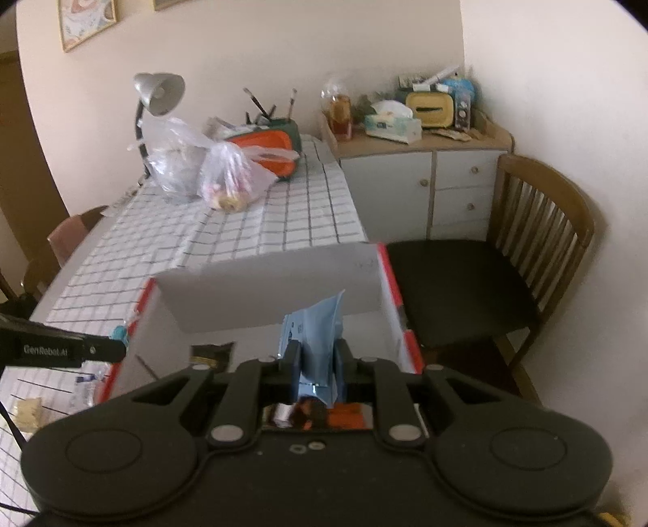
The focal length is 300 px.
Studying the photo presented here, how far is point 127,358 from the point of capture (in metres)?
0.251

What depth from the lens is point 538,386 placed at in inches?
32.13

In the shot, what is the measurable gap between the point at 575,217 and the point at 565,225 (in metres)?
0.062

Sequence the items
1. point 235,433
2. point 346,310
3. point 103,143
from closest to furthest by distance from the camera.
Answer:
point 235,433 → point 346,310 → point 103,143

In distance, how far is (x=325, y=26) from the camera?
78.0cm

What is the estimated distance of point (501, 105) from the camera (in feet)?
2.533

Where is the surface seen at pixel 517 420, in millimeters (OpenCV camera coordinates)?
(46, 34, 53)

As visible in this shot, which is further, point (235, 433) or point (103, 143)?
point (103, 143)

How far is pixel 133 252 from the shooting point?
59.6cm

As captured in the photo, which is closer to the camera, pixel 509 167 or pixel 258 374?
pixel 258 374

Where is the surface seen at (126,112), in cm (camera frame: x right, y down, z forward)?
(-74.6, -63.1, 86.2)

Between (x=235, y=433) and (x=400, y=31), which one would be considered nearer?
(x=235, y=433)

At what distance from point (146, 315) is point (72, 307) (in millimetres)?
367

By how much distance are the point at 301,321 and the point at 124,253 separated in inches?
25.32

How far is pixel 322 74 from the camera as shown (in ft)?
2.941

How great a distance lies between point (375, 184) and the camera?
33.46 inches

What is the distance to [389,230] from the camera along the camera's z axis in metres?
0.970

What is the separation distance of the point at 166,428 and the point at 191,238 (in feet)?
1.908

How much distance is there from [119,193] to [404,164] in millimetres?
1147

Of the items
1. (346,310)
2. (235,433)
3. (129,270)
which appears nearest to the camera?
(235,433)

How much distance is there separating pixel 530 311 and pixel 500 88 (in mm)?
736

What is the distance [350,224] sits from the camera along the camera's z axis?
21.67 inches

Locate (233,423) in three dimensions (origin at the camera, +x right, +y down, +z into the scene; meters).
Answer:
(-0.019, 0.032, 0.059)
